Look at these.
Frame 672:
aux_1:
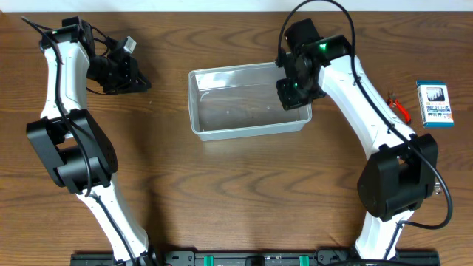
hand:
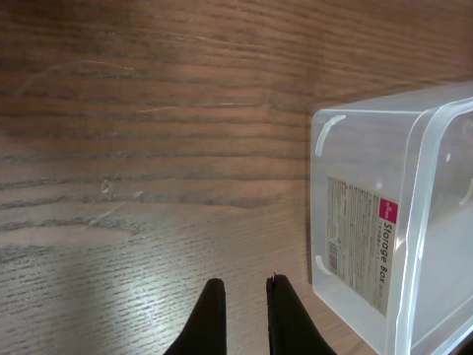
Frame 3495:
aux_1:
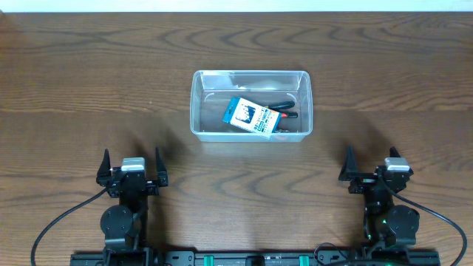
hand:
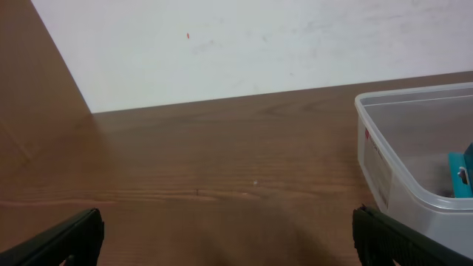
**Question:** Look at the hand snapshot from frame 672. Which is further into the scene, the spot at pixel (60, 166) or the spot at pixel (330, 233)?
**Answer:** the spot at pixel (330, 233)

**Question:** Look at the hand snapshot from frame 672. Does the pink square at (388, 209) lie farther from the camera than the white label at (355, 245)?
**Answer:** no

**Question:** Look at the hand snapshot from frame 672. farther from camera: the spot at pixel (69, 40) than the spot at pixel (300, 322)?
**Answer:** yes

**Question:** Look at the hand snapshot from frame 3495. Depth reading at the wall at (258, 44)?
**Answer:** 21.5 inches

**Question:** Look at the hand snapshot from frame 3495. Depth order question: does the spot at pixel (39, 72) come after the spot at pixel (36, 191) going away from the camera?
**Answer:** yes

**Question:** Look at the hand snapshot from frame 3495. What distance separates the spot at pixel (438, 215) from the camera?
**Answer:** 6.7 inches

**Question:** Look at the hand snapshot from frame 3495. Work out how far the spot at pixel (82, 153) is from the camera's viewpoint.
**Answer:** 20.1 inches

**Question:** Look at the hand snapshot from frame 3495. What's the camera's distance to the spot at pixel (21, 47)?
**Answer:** 20.6 inches

